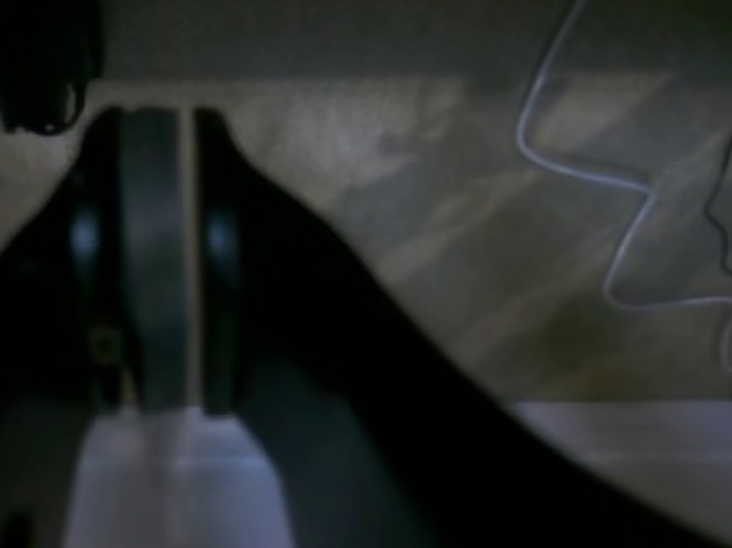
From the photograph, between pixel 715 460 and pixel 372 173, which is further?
pixel 715 460

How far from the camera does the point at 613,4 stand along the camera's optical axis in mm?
752

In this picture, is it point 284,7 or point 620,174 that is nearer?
point 284,7

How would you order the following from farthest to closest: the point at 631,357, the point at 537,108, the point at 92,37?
the point at 631,357 > the point at 537,108 > the point at 92,37

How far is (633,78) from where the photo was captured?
2.723 feet

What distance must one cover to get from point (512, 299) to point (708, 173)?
0.274 meters

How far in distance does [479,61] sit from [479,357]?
52.8 cm

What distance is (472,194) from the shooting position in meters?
0.905

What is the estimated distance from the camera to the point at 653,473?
129.3 cm

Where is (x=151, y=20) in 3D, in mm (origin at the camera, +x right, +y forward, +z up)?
(-196, 632, 236)

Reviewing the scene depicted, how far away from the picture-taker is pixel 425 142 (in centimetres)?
82.7

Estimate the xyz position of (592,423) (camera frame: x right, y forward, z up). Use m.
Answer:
(0.345, 1.314, -0.236)

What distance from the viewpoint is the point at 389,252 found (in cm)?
94.6

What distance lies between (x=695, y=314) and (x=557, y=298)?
229 mm

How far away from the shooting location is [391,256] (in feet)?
3.132

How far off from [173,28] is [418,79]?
0.258m

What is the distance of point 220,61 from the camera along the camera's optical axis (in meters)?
0.684
